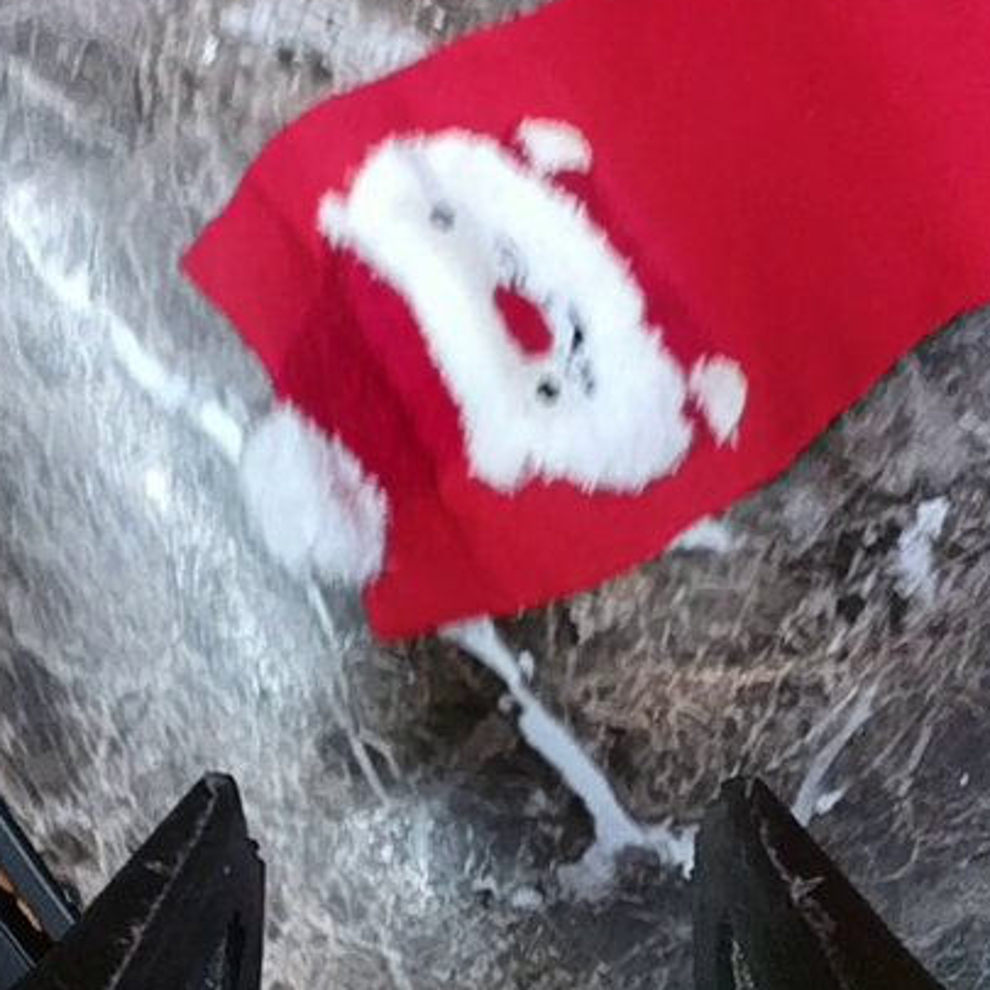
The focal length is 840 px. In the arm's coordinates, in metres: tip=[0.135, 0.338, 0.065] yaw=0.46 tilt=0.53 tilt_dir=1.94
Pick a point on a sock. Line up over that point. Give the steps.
Sock: at (580, 267)
Spot straight below the gripper: (467, 690)
Gap right in the picture ≈ 0.016 m
Gap up in the picture ≈ 0.067 m
Picture right, in the arm's axes = (cos(yaw), sin(yaw)) = (cos(0.46), sin(0.46)) = (0.896, 0.444)
Picture up, in the arm's axes = (-sin(yaw), cos(yaw)) = (-0.444, 0.896)
Move = gap right × picture right + gap up × picture up = 0.016 × (0.896, 0.444) + 0.067 × (-0.444, 0.896) = (-0.015, 0.067) m
New position = tip + move = (0.135, 0.338) + (-0.015, 0.067) = (0.120, 0.405) m
Distance to move = √((-0.015)² + 0.067²) = 0.069 m
Lined up already (within 0.02 m)? 0.069 ≥ 0.02, so no
